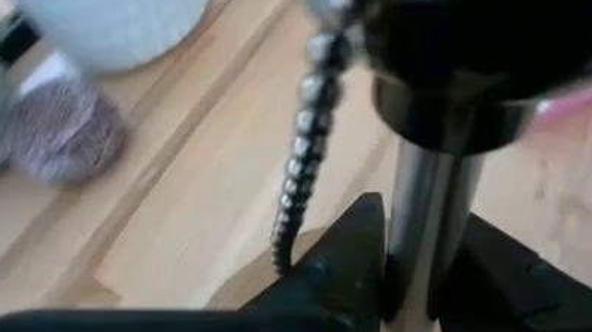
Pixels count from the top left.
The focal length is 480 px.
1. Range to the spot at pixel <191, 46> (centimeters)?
35.5 centimetres
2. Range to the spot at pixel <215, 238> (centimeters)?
26.3 centimetres
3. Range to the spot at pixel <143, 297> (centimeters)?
25.7 centimetres
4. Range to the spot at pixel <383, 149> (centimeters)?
26.1 centimetres
